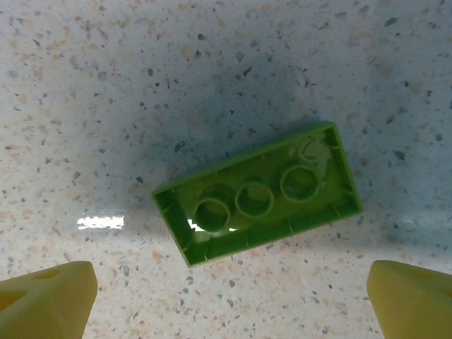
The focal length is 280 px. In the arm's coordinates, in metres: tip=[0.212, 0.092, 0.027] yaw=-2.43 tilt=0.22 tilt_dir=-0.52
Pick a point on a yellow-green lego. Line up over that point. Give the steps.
Yellow-green lego: pixel (258, 194)
Going straight down, the gripper lands at: (232, 263)
Gap right in the image ≈ 0.009 m
Gap up in the image ≈ 0.024 m
Image right, in the arm's axes = (cos(yaw), sin(yaw)) = (cos(-2.43), sin(-2.43)) = (-0.757, -0.653)
Image up, in the arm's axes = (-sin(yaw), cos(yaw)) = (0.653, -0.757)
Move = gap right × image right + gap up × image up = 0.009 × (-0.757, -0.653) + 0.024 × (0.653, -0.757) = (0.009, -0.024) m
Goal = tip + move = (0.212, 0.092) + (0.009, -0.024) = (0.221, 0.068) m
Distance to move = √(0.009² + (-0.024)²) = 0.026 m
Lined up before moving (within 0.02 m)? 0.026 ≥ 0.02, so no
